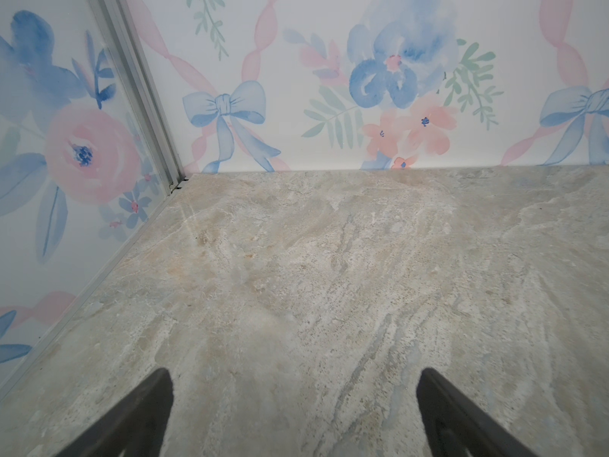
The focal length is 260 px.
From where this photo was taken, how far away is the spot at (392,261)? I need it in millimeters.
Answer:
274 millimeters from the camera.
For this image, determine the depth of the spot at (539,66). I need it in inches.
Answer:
It's roughly 15 inches from the lens.
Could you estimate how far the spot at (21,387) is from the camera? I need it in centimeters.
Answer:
I'd say 19 centimeters.
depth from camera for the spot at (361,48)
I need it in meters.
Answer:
The spot at (361,48) sits about 0.38 meters away.
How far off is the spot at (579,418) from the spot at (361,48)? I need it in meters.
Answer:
It's about 0.43 meters.
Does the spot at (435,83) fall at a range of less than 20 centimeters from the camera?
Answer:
No
